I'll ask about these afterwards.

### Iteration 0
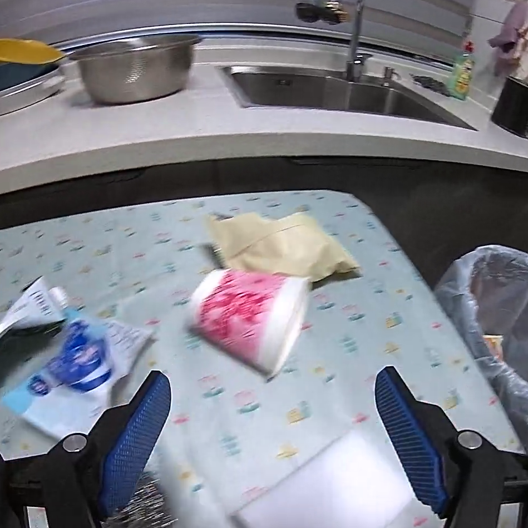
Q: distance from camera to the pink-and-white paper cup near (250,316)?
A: approx. 25.7 centimetres
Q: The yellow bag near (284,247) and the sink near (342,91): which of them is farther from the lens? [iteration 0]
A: the sink

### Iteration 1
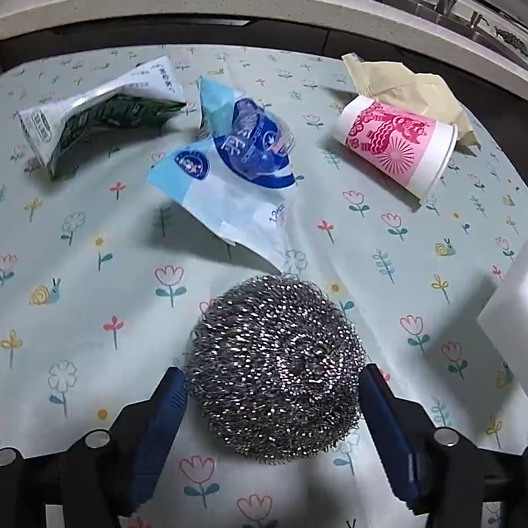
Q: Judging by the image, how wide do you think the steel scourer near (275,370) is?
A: approx. 6.9 centimetres
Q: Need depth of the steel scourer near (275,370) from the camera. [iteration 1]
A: approx. 11.8 centimetres
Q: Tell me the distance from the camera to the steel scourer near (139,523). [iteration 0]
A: approx. 15.0 centimetres
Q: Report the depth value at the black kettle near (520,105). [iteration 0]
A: approx. 69.6 centimetres
